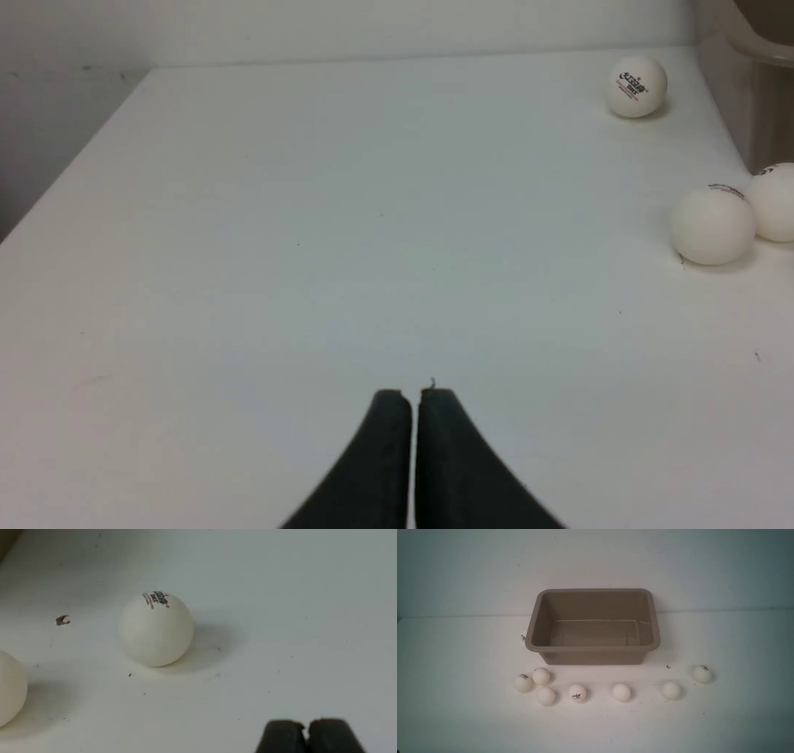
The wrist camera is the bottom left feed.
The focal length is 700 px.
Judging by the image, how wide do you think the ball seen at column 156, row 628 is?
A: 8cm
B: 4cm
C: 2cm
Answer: B
